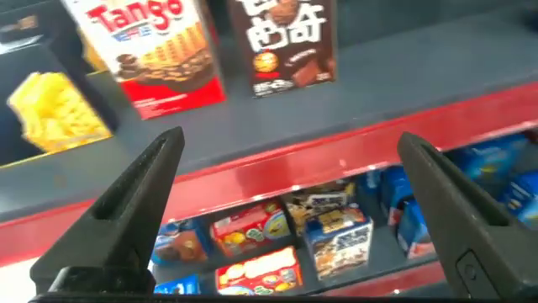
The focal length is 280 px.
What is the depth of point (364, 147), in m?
0.250
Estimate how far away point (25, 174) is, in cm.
28.7
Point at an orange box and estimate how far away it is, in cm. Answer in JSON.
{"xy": [264, 276], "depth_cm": 49.3}
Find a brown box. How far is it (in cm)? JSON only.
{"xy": [284, 28], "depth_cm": 24.9}
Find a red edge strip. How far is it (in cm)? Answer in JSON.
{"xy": [296, 167], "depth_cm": 25.0}
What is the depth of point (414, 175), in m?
0.112
